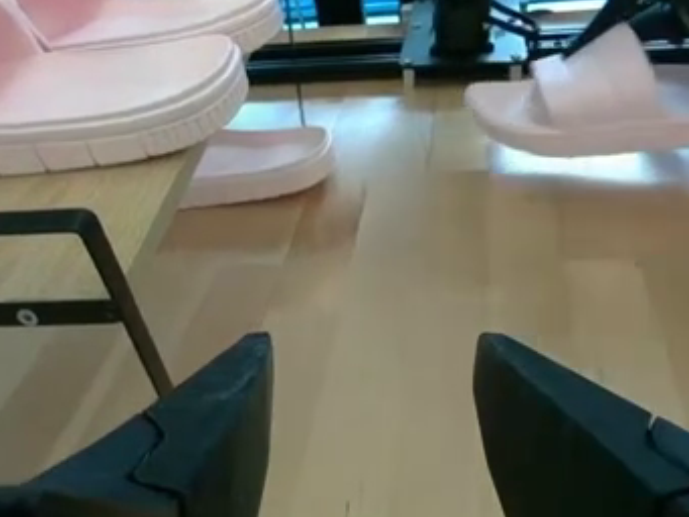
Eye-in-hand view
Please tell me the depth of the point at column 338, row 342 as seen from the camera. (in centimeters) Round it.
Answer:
40 cm.
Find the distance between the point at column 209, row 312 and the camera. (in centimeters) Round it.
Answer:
43 cm.
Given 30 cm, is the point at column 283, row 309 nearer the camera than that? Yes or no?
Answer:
No.
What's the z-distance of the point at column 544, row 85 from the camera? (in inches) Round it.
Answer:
19 in.
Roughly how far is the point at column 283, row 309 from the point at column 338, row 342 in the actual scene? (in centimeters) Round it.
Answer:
5 cm.
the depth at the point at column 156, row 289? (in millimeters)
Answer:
457 mm.
